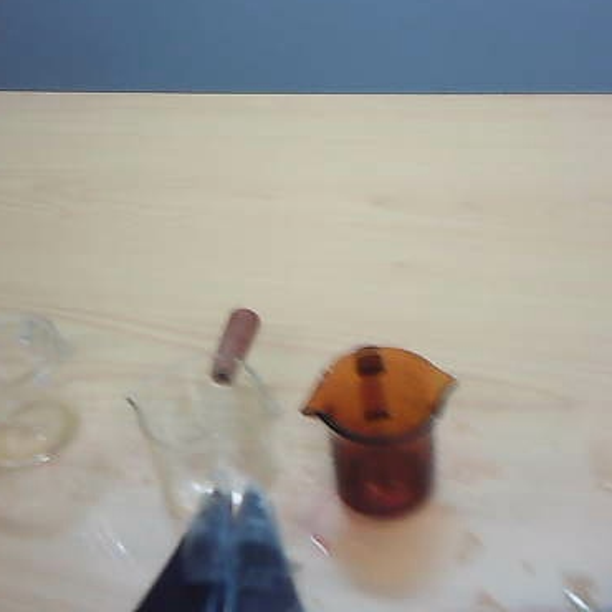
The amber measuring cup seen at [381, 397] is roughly 0.059 metres across.
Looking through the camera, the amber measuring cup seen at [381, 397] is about 0.367 metres away.
